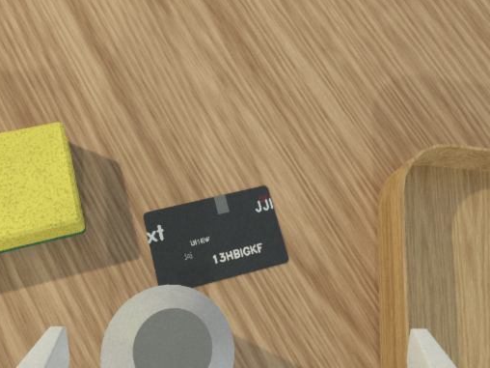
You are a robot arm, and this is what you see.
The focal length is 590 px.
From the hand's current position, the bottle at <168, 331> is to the left.
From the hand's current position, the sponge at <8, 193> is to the left.
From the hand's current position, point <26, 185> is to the left.
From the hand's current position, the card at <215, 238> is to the left.
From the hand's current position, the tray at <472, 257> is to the right.
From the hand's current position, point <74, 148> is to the left.
